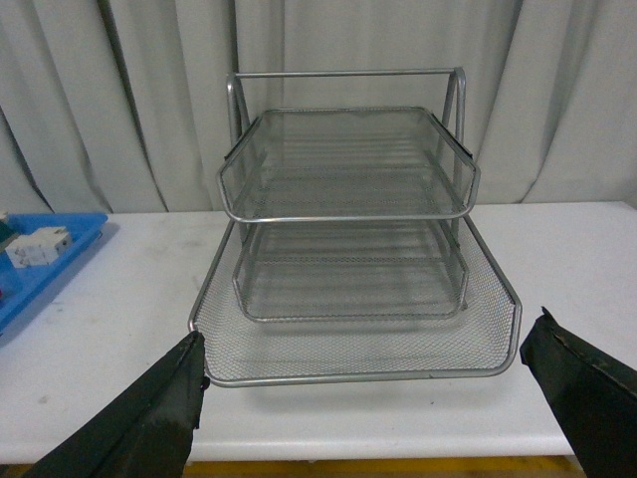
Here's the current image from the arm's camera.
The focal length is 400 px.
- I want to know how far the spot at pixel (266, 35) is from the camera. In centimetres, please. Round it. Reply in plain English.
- The depth is 57 centimetres.
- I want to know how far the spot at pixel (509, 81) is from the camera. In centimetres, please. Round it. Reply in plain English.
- The depth is 60 centimetres.
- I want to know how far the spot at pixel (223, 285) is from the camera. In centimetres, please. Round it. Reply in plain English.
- The depth is 38 centimetres.
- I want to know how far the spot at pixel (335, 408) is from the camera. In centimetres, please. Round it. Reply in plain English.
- The depth is 38 centimetres.
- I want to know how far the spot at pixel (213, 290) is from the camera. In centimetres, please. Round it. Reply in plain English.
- The depth is 36 centimetres.
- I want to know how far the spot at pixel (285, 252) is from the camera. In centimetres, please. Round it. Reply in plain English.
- The depth is 62 centimetres.
